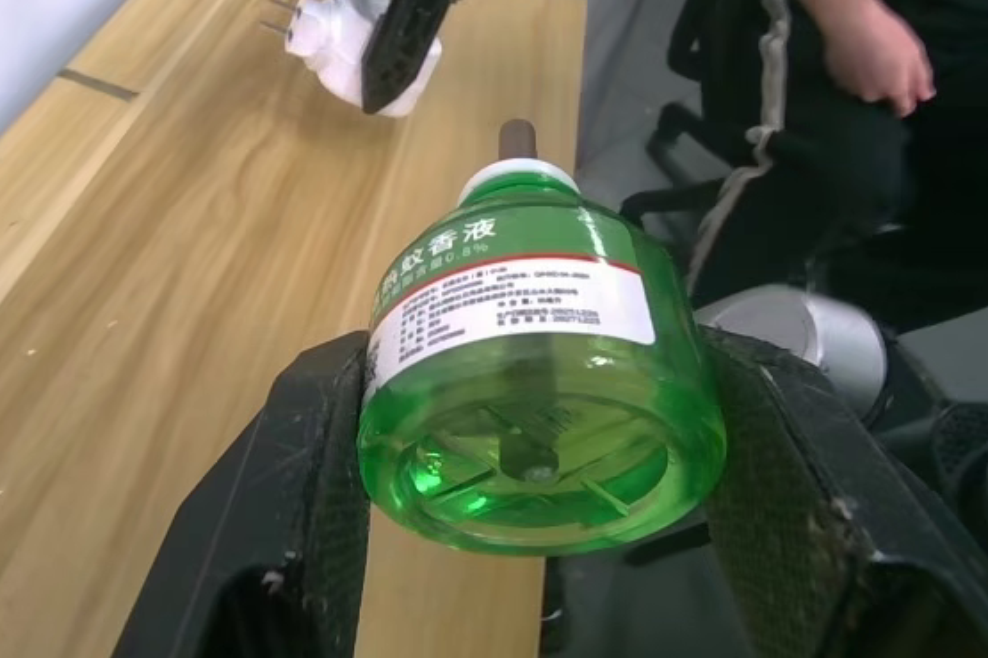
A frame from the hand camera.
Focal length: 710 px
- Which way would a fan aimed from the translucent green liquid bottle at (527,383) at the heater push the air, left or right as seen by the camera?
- Left
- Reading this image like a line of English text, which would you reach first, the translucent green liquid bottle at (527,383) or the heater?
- The heater
